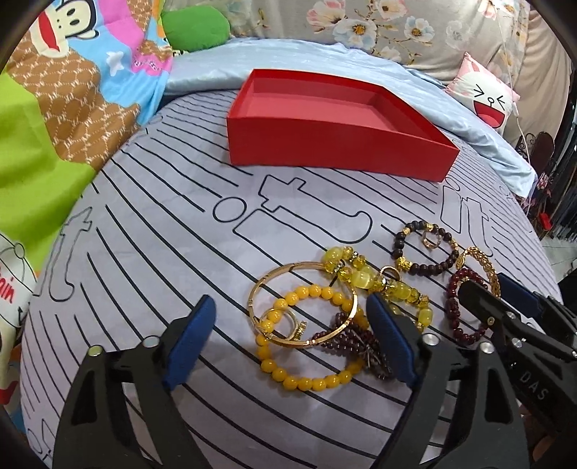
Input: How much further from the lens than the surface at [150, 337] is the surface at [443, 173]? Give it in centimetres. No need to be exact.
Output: 13 centimetres
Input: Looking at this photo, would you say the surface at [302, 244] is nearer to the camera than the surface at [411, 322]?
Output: no
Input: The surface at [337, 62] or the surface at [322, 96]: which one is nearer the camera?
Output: the surface at [322, 96]
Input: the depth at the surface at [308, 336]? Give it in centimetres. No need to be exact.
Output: 11 centimetres
